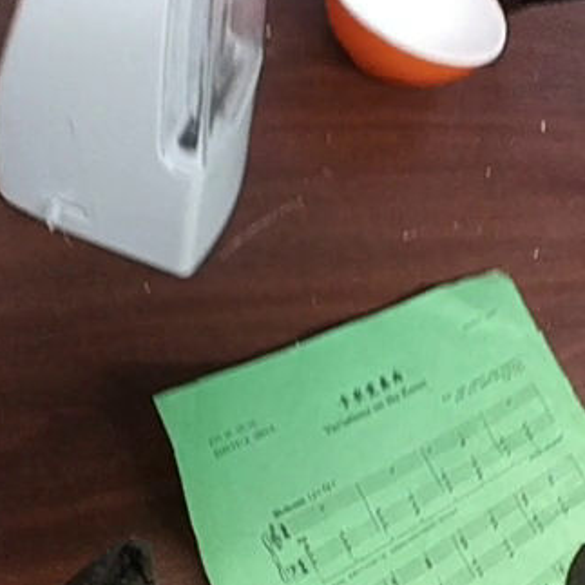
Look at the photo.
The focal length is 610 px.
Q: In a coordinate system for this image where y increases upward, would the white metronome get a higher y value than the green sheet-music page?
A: yes
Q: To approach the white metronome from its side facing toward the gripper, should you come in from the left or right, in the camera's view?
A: right
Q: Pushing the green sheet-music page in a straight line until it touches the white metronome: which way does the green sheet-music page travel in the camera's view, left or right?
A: left
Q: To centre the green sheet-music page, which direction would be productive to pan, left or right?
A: right
